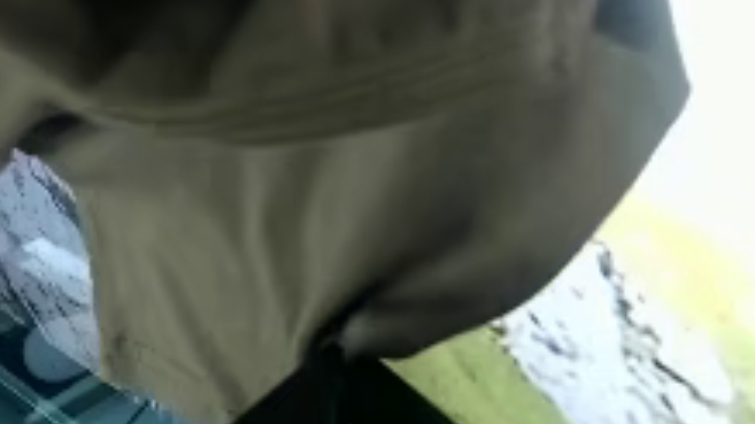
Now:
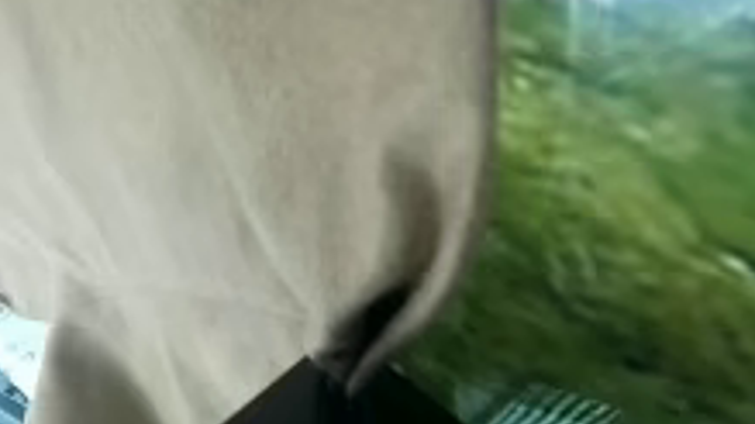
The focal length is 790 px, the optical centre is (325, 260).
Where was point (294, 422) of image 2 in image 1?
on the gripper
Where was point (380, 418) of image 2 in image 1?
on the gripper
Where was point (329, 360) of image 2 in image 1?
on the gripper
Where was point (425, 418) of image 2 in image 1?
on the gripper
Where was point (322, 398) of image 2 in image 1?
on the gripper
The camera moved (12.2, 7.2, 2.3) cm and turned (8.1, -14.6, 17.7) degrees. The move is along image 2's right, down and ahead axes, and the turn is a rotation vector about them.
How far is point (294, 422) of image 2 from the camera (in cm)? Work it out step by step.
Match in image 1: it moves with the camera, so can't triangulate
Estimated depth ≈ 12.4 cm
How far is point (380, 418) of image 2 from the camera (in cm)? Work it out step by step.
Match in image 1: it moves with the camera, so can't triangulate
Estimated depth ≈ 12.8 cm
